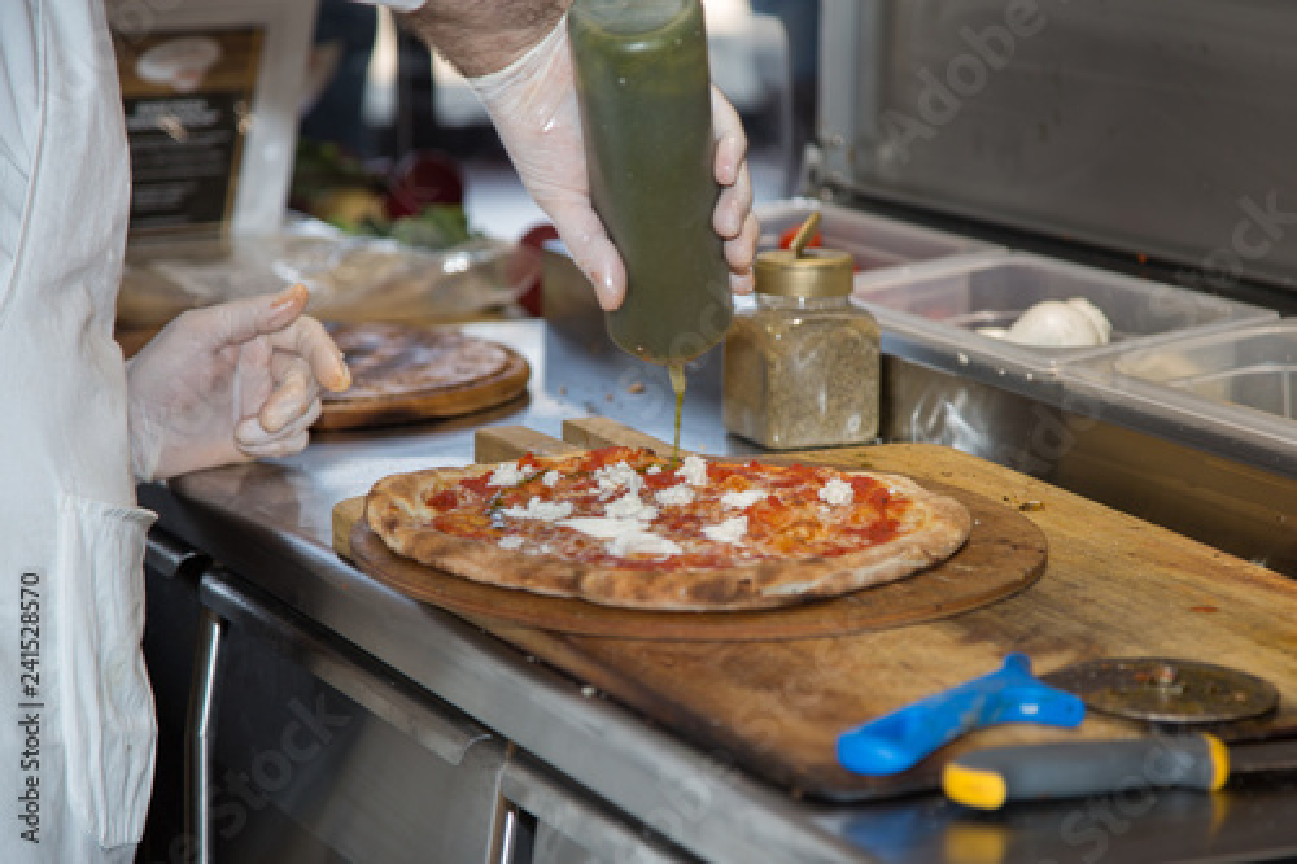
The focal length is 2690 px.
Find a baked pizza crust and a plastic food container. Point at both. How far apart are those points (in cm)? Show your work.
Baked pizza crust: pixel (667, 585), depth ≈ 124.9 cm
Plastic food container: pixel (1025, 286), depth ≈ 177.3 cm
Gap across the image ≈ 29.2 cm
Depth gap = 177.3 − 124.9 = 52.4 cm
Distance = √(gap across the image² + depth gap²) = √(29.2² + 52.4²) = 60.0 cm
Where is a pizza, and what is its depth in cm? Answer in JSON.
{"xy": [667, 530], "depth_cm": 134.2}
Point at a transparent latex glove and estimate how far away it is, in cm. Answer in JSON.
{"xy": [564, 164], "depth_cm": 140.5}
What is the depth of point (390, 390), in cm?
166.9
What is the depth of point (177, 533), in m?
1.539
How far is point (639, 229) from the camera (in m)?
1.298
